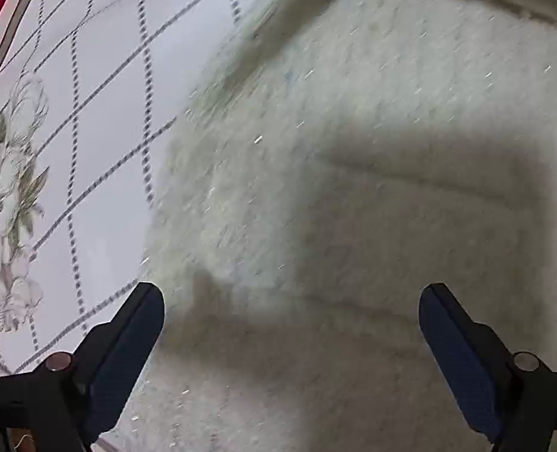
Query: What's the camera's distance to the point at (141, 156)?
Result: 16.1 cm
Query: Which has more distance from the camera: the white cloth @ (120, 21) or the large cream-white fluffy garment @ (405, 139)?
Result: the white cloth
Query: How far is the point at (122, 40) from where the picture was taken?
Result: 16.8 cm
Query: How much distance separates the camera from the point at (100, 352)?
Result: 7.7 cm
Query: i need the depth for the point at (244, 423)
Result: 15.1 cm
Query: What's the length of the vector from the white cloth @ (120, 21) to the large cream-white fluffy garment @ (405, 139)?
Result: 17.0 cm
